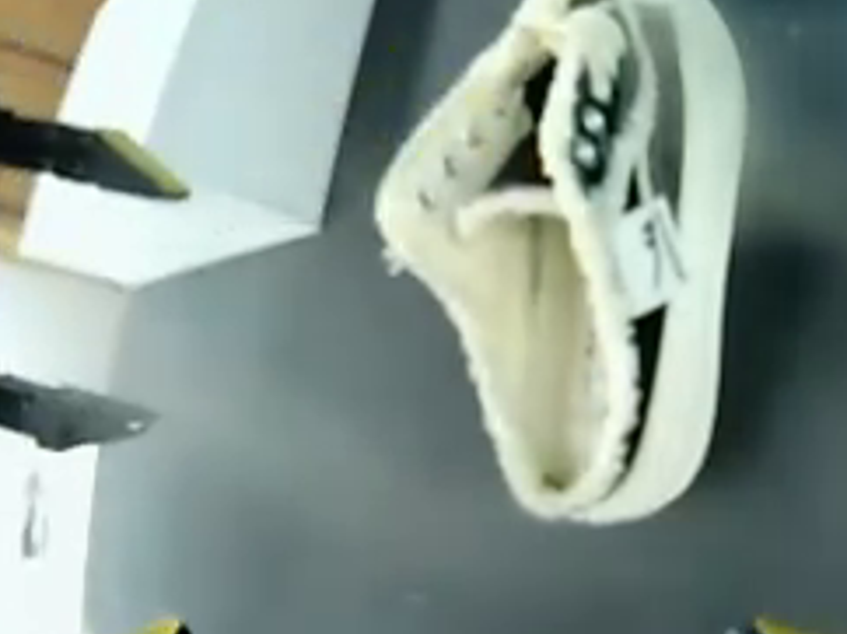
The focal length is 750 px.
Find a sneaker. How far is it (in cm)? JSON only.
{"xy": [561, 204], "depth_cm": 22.8}
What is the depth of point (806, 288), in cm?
25.8
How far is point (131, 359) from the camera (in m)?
0.721
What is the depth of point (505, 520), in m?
0.337
